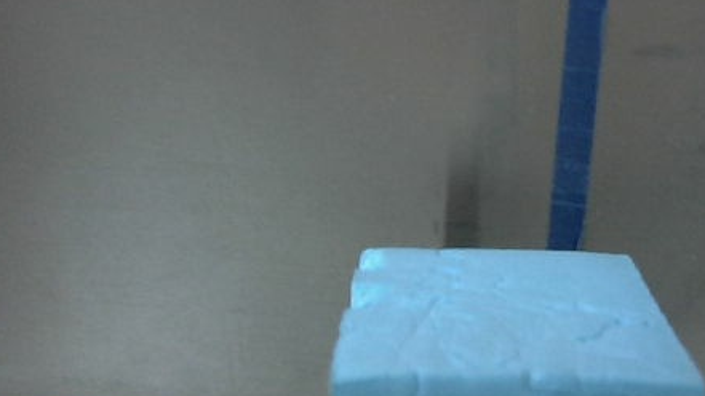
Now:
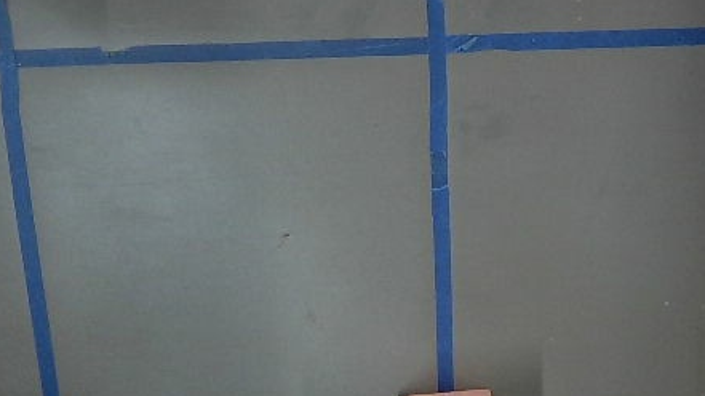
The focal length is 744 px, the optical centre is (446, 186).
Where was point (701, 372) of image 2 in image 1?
out of view
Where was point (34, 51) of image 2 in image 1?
out of view
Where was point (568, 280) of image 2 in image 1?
out of view
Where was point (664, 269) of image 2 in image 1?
out of view
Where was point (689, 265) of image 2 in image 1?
out of view
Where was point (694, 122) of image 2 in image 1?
out of view
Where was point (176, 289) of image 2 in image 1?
out of view
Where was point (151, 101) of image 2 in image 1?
out of view
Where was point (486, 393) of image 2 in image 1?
out of view
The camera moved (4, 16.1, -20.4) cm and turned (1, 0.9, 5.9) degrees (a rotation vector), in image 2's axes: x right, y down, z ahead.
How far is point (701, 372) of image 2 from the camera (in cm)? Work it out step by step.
Same point in image 1: out of view, so can't triangulate
Estimated depth ≈ 46.9 cm
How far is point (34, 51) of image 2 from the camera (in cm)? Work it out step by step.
Same point in image 1: out of view, so can't triangulate
Estimated depth ≈ 42.1 cm
